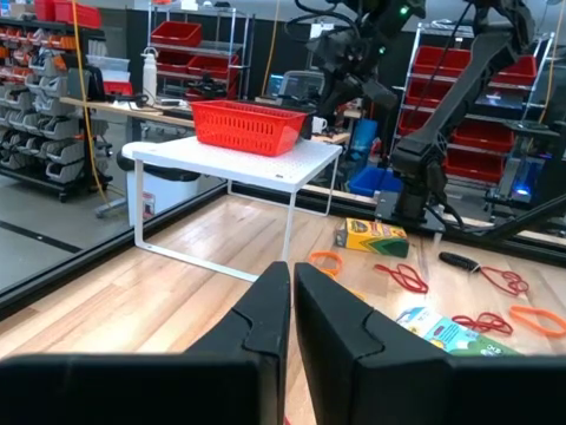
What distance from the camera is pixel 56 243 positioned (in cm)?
208.6

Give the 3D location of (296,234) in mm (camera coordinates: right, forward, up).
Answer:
(21, 642, -36)

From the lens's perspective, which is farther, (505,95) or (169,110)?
(505,95)

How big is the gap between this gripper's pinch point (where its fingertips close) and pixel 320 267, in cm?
43.7

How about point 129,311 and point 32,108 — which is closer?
point 129,311

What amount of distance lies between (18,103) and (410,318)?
118.47 inches

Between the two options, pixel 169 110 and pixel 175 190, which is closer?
pixel 175 190

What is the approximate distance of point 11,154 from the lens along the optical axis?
8.983 ft

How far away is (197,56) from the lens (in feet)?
13.832

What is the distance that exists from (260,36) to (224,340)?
4536 mm

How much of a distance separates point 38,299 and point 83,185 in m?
2.731

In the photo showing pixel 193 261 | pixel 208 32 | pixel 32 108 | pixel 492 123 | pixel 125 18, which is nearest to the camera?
pixel 193 261

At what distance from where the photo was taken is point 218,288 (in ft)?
1.487

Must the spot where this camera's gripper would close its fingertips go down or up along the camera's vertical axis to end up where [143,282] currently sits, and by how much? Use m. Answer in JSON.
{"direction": "down", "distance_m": 0.063}

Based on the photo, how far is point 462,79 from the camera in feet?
2.309

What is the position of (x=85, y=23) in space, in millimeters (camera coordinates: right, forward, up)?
(-1282, 2390, 1229)

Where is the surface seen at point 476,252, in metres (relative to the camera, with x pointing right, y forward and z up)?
(0.333, 0.679, -0.068)

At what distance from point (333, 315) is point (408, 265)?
0.553m

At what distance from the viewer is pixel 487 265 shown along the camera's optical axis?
2.085 ft

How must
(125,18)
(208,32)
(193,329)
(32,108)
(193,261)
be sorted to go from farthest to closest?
(125,18)
(208,32)
(32,108)
(193,261)
(193,329)

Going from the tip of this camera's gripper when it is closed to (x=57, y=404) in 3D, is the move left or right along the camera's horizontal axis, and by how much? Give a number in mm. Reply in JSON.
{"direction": "left", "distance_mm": 24}

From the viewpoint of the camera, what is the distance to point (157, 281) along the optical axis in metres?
0.447

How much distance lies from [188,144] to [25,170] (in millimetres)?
2838

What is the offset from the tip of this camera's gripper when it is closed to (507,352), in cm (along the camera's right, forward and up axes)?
(20.8, 26.1, -11.2)

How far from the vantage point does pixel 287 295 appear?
85 millimetres

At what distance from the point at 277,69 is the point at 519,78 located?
229.7 cm

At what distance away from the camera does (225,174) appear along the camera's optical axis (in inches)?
17.45
